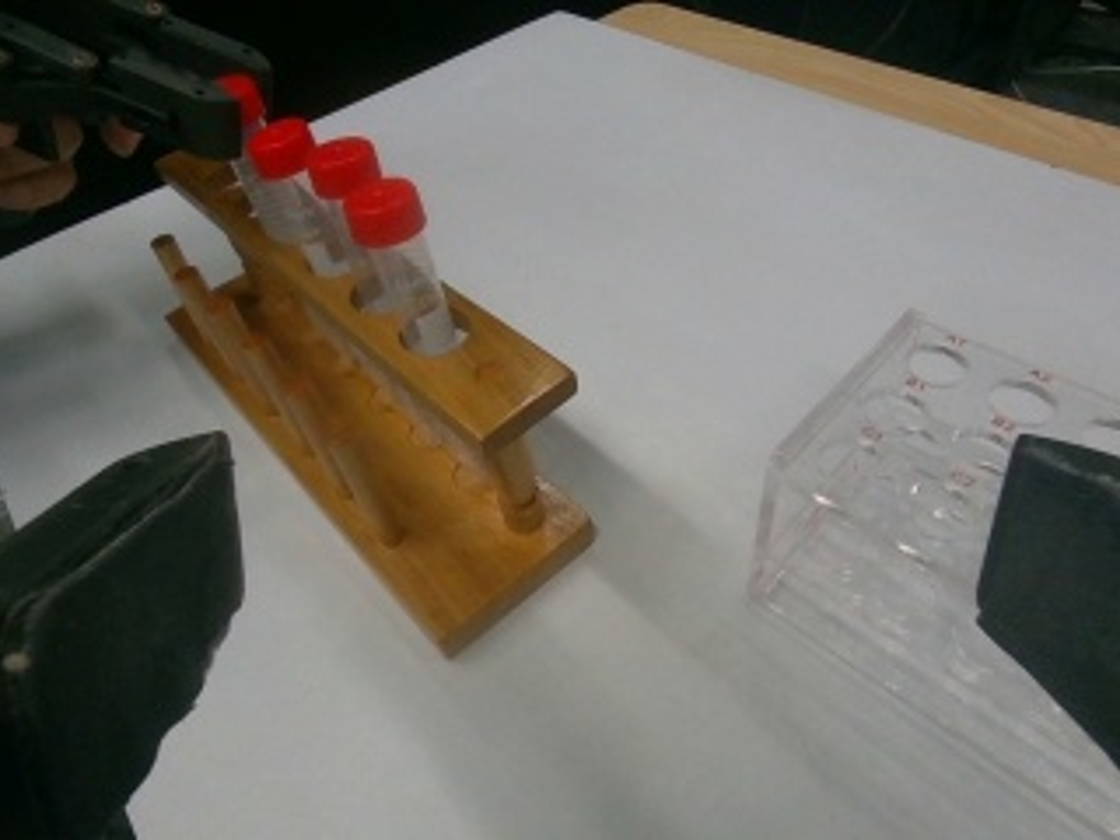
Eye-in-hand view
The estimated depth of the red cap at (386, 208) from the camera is 8 inches.
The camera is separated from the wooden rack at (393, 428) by 12 inches.
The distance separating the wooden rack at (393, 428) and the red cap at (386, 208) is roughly 5 inches.
